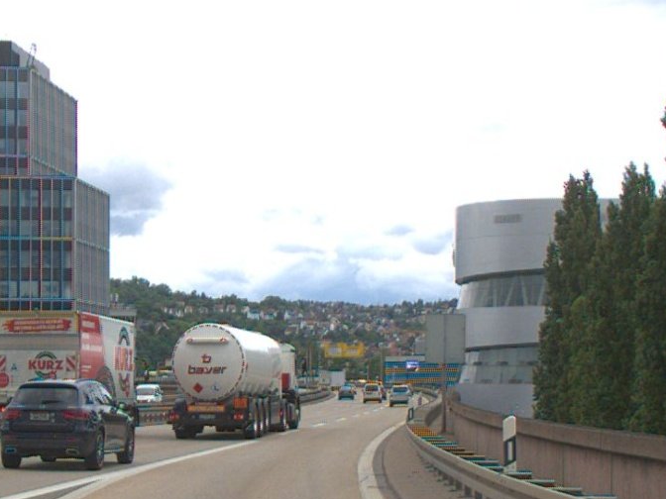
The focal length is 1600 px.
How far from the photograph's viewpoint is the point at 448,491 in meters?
23.4

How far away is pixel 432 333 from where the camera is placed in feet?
169

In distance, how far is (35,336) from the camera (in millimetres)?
43352

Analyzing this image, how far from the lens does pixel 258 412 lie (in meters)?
50.1

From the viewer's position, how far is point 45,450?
27.9 metres

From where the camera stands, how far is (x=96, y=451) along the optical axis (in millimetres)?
29032

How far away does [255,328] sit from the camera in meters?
56.7

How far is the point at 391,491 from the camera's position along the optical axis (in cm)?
2492
